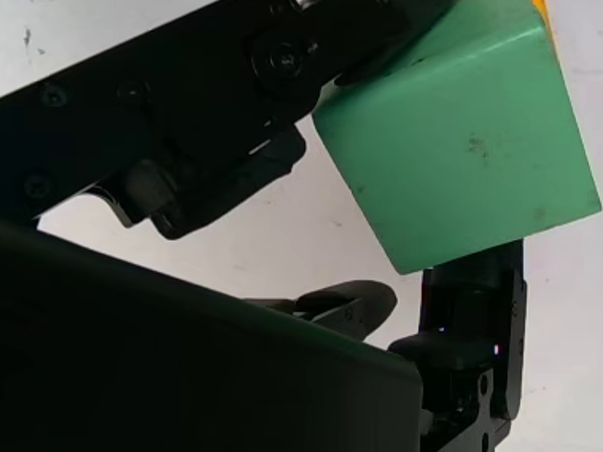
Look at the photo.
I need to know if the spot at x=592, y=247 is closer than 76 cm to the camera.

yes

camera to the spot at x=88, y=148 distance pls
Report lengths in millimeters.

79 mm

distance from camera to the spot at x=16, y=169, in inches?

2.9 in

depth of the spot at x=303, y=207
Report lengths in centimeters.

32.2 cm

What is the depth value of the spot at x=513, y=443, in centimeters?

42.6 cm

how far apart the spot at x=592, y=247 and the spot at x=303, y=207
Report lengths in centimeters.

15.4 cm

